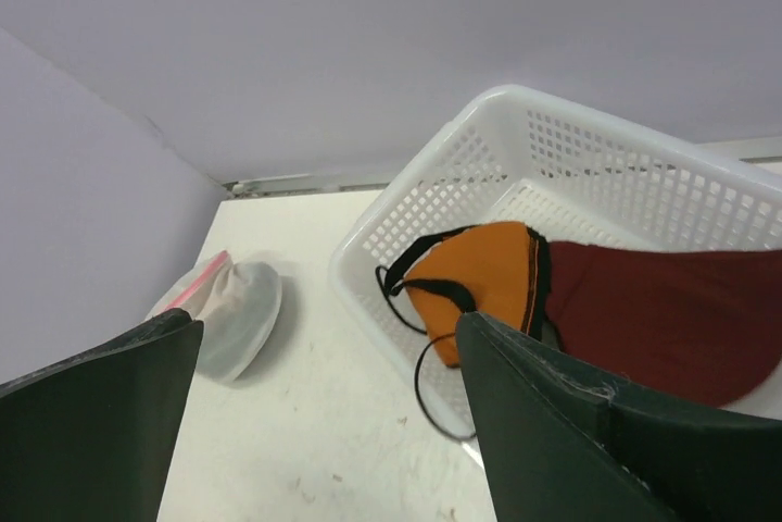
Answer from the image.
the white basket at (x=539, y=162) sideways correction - Right by 21.1 cm
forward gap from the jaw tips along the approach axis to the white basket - 30.1 cm
